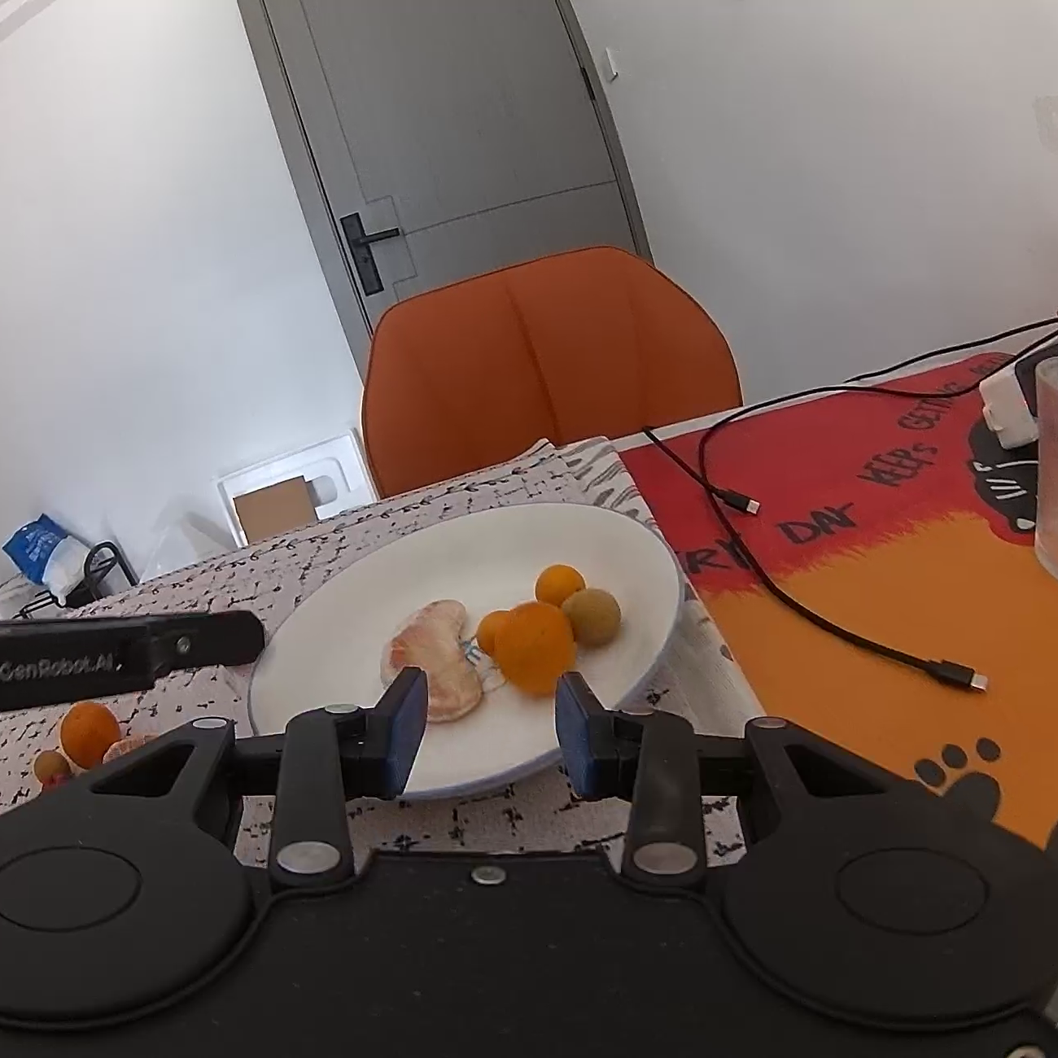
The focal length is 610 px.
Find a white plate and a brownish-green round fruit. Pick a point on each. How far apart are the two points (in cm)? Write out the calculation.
White plate: pixel (635, 530), depth ≈ 29.0 cm
Brownish-green round fruit: pixel (592, 617), depth ≈ 26.8 cm
Offset across the image ≈ 4.6 cm
Depth offset = 29.0 − 26.8 = 2.2 cm
Total distance = √(offset across the image² + depth offset²) = √(4.6² + 2.2²) = 5.1 cm
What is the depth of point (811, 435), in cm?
41.9
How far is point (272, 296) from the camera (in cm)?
153.7
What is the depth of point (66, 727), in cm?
28.7
